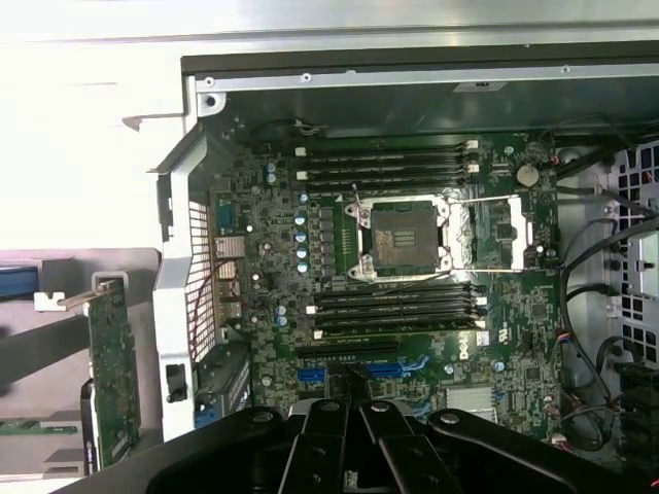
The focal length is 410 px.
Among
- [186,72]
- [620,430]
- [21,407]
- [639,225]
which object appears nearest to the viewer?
[186,72]

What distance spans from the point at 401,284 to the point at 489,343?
0.098 m

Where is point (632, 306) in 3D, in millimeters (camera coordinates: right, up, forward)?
(277, -50, 365)

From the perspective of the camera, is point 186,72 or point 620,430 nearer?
point 186,72

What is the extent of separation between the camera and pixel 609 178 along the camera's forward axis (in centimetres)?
38.3

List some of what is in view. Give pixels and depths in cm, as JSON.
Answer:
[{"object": "gpu", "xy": [109, 376], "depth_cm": 31.1}, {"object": "motherboard", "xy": [412, 329], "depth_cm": 35.7}]

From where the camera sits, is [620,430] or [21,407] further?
[21,407]

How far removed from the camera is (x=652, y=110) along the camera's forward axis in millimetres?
311

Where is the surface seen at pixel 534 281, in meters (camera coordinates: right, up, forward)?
(0.188, -0.027, 0.367)

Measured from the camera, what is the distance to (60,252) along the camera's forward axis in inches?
14.54

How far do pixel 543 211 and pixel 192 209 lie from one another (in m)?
0.301

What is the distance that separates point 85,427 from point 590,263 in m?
0.455

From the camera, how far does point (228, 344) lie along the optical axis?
33.5 cm

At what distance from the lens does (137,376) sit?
360mm

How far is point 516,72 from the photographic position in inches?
8.34

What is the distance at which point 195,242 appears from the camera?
0.271 meters

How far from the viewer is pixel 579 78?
215 mm

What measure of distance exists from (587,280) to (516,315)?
84 mm
